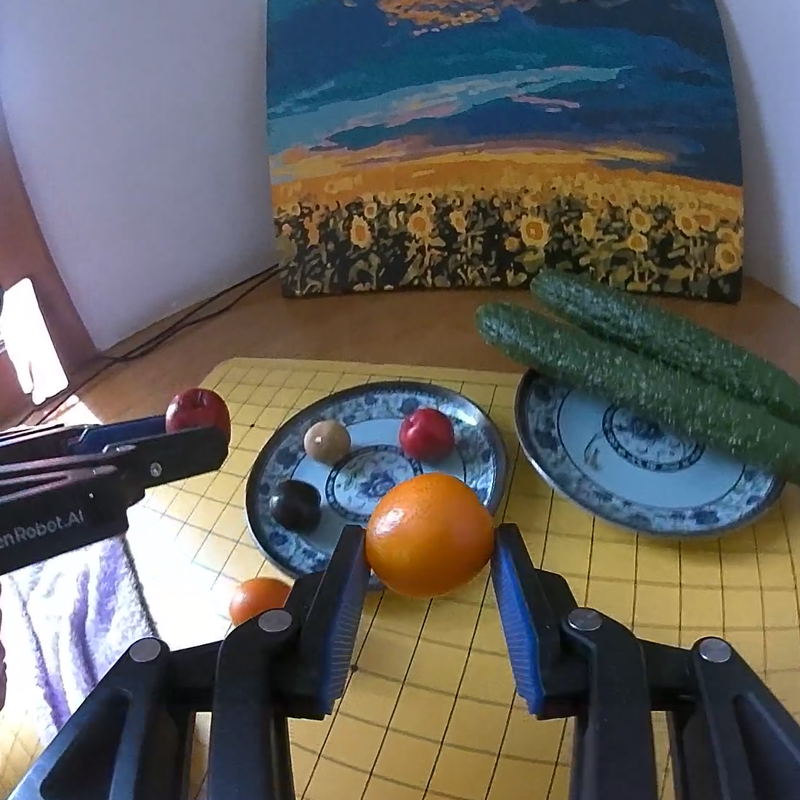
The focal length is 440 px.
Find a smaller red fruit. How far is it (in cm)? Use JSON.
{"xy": [425, 431], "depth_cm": 23.3}
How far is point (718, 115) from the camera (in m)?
0.279
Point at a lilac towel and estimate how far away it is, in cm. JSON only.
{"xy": [74, 610], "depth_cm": 18.2}
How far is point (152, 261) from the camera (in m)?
0.453
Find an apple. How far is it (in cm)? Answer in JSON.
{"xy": [199, 405], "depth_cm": 16.7}
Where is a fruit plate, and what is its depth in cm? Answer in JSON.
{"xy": [374, 409], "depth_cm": 28.7}
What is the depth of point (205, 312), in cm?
48.3
